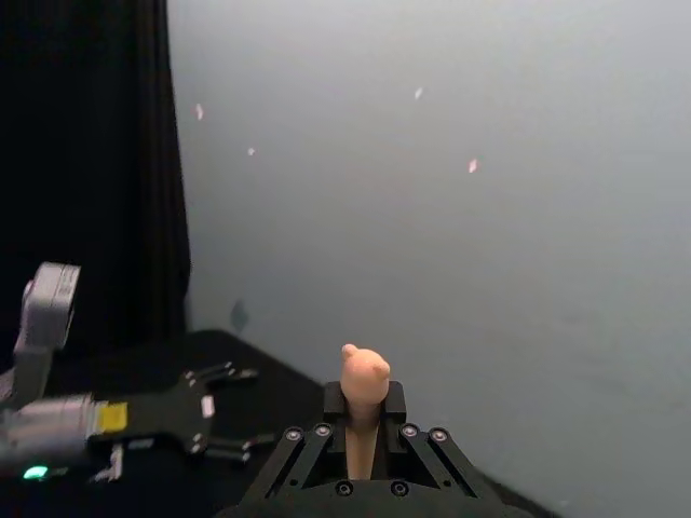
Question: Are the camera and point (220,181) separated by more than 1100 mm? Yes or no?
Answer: no

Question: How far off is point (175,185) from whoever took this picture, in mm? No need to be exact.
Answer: Point (175,185) lies at roughly 944 mm from the camera.

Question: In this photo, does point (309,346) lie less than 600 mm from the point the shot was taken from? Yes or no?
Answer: no

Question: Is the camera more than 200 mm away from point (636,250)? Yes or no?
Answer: yes

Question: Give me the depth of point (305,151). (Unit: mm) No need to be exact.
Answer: Looking through the camera, point (305,151) is about 662 mm away.

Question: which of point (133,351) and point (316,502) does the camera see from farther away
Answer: From the camera's viewpoint, the farther of point (133,351) and point (316,502) is point (133,351).

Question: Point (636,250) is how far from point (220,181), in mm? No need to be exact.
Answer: Point (220,181) and point (636,250) are 704 mm apart.

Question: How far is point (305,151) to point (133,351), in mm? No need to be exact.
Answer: Measured in 3D, the distance from point (305,151) to point (133,351) is 499 mm.

